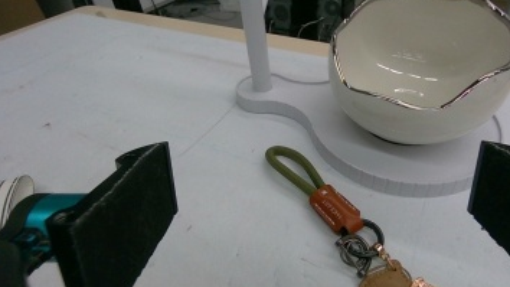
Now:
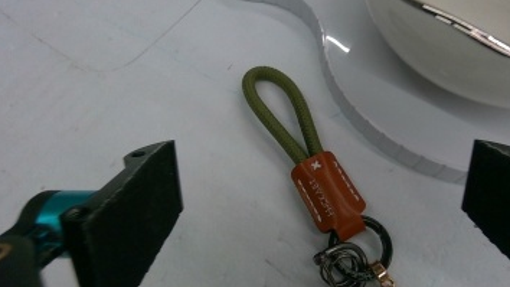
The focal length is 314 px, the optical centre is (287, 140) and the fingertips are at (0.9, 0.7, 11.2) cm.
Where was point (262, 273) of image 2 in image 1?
[301, 266]
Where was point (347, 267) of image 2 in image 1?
[357, 250]
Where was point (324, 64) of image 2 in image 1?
[316, 141]
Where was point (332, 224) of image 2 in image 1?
[342, 223]
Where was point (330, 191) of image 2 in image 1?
[336, 205]
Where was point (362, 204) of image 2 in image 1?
[358, 212]
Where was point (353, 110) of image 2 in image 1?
[340, 161]
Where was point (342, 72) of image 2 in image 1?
[329, 142]
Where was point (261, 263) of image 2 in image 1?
[298, 261]
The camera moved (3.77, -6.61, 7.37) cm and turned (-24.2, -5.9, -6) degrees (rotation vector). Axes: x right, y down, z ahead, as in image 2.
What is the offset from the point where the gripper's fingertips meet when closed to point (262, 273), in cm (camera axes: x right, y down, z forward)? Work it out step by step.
In image 1: (301, 266)
Lens distortion: small
Corrected for the turn = (301, 266) rotated by (24.2, 5.9, 6) degrees = (326, 130)
Disparity in y = 130 - 273 = -143 px
Pixels from centre = 130 - 140 = -10 px
Depth = (focal length * move down - pixels from centre * move ahead) / disparity = (314 * (-6.61) - (-10) * 7.37) / (-143) = (-2075.54 - (-73.7)) / (-143) = -2001.84 / (-143) = 14.0 cm
Right of the camera = (x - centre x) * depth / focal length = (262 - 287) * 14.0 / 314 = -1.1 cm
Down from the camera = (y - centre y) * depth / focal length = (273 - 140) * 14.0 / 314 = 5.9 cm
Offset = (right, down, depth) - fingertips = (-1.1, 5.9, 14.0) - (0.9, 0.7, 11.2) = (-2.0, 5.2, 2.8) cm
Would closing now pinch that exact spot? no
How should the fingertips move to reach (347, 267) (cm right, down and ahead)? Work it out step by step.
In image 1: (357, 250)
Lens distortion: small
Corrected for the turn = (357, 250) rotated by (24.2, 5.9, 6) degrees = (382, 122)
Disparity in y = 122 - 267 = -145 px
Pixels from centre = 122 - 140 = -18 px
Depth = (focal length * move down - pixels from centre * move ahead) / disparity = (314 * (-6.61) - (-18) * 7.37) / (-145) = (-2075.54 - (-132.66)) / (-145) = -1942.88 / (-145) = 13.4 cm
Right of the camera = (x - centre x) * depth / focal length = (347 - 287) * 13.4 / 314 = 2.6 cm
Down from the camera = (y - centre y) * depth / focal length = (267 - 140) * 13.4 / 314 = 5.4 cm
Offset = (right, down, depth) - fingertips = (2.6, 5.4, 13.4) - (0.9, 0.7, 11.2) = (1.7, 4.7, 2.2) cm
Would closing now pinch that exact spot? no
